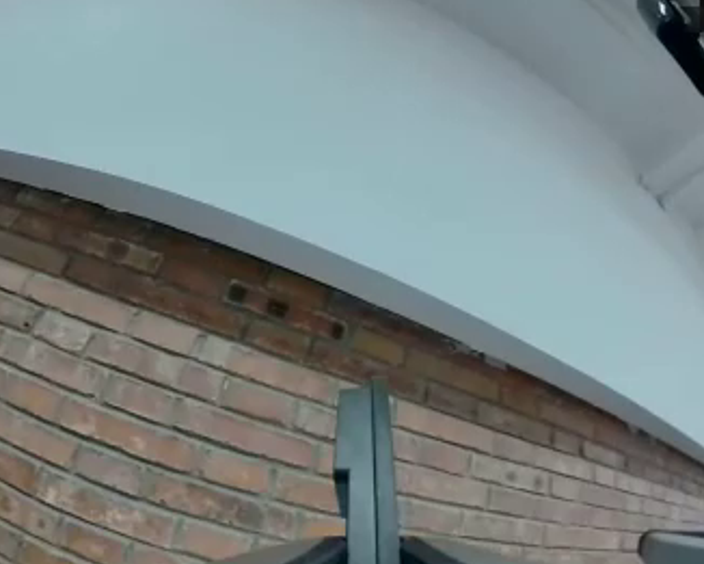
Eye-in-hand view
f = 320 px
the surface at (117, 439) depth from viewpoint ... 0.387 m
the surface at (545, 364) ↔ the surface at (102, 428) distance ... 0.805 m
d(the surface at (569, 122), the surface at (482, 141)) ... 0.884 m
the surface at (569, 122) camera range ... 1.346 m
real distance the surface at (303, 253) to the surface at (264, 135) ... 0.254 m
